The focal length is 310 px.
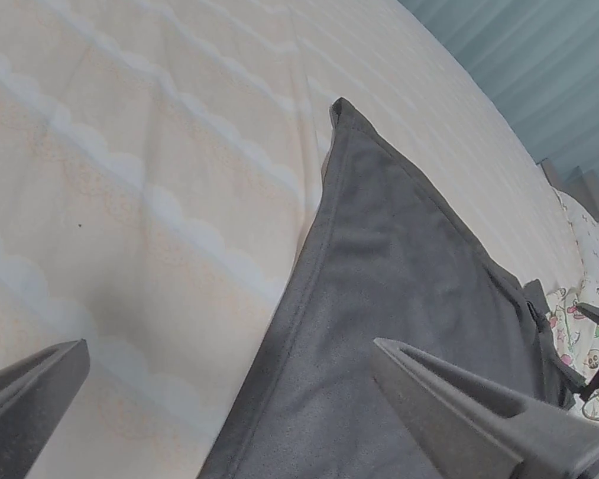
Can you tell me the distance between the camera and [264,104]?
23.4cm

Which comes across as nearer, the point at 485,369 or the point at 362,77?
the point at 485,369

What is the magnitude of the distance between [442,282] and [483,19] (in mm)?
1510

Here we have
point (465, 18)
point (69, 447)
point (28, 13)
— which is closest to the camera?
point (69, 447)

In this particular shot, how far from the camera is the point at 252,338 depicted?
0.527 ft

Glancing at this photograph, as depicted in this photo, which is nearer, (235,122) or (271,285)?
(271,285)

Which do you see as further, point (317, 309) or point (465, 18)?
point (465, 18)

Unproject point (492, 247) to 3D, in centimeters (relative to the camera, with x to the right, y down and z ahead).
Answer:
(28.2, 1.8, 42.9)

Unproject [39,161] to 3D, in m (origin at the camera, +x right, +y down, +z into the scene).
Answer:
(-0.128, -0.037, 0.114)

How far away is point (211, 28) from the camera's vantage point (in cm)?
23.6

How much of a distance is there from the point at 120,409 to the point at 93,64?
20.3cm

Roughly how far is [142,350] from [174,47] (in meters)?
0.218

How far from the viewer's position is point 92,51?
151 mm

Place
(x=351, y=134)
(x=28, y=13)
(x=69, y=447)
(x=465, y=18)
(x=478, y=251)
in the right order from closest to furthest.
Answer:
(x=69, y=447) < (x=28, y=13) < (x=351, y=134) < (x=478, y=251) < (x=465, y=18)

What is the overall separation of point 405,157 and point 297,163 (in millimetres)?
176

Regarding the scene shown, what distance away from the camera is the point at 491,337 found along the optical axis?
0.323 meters

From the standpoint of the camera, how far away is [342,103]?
281 mm

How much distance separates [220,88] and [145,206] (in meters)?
0.121

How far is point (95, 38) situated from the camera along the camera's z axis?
155mm

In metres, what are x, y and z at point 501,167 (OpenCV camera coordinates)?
(0.501, -0.158, 0.695)

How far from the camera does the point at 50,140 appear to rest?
120 millimetres

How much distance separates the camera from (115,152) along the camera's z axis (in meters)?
0.142

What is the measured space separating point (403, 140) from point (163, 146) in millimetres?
296
